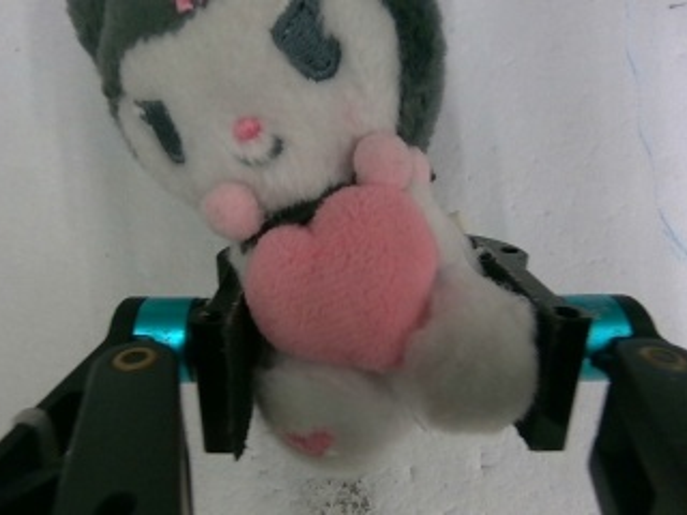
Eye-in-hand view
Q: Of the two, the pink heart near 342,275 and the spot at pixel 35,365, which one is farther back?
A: The spot at pixel 35,365
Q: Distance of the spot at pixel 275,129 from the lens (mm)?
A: Approximately 68 mm
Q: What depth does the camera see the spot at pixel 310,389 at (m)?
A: Approximately 0.064 m
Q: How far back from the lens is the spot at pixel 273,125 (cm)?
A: Approximately 6.8 cm
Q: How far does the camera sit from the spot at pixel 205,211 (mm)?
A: Approximately 75 mm
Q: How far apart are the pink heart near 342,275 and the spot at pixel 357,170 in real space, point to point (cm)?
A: Approximately 1.6 cm
